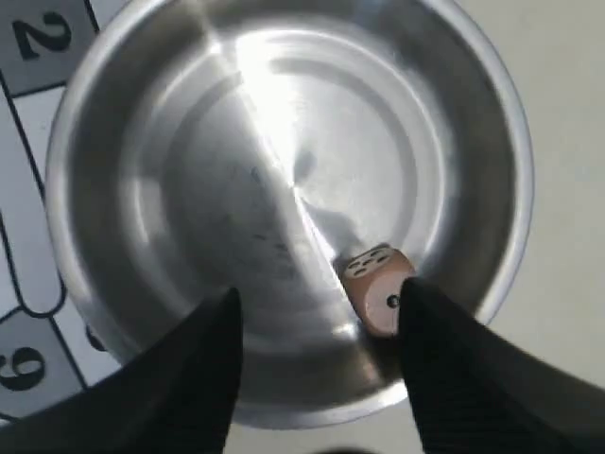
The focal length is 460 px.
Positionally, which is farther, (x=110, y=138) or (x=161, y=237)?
(x=161, y=237)

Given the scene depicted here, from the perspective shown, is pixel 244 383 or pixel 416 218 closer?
pixel 244 383

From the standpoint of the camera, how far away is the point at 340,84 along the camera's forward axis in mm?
214

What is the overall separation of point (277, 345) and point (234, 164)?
8.5 centimetres

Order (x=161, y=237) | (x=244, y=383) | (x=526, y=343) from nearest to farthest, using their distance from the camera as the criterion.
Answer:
(x=244, y=383), (x=161, y=237), (x=526, y=343)

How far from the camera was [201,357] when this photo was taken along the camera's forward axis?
3.31 inches

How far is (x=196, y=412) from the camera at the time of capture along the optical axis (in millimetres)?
79

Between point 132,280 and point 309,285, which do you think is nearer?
point 132,280

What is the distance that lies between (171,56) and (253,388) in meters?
0.137

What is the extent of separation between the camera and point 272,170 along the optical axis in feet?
0.705

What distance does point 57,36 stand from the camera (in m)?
0.204

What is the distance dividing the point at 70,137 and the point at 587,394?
16.8 centimetres

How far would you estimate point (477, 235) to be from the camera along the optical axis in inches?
8.20

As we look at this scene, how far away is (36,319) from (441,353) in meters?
0.191

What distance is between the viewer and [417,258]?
22.3cm

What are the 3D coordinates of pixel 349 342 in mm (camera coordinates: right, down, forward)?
(22, 62, 217)

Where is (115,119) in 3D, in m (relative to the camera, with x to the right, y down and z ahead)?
(-0.073, -0.035, 0.185)

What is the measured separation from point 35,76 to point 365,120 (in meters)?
0.147

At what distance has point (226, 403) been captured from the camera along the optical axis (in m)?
0.102

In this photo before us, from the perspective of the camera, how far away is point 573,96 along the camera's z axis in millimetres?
224

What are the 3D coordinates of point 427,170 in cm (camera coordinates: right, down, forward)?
(5.9, -1.8, 22.0)

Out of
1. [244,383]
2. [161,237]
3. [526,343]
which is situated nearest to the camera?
[244,383]

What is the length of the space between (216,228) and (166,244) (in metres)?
0.023
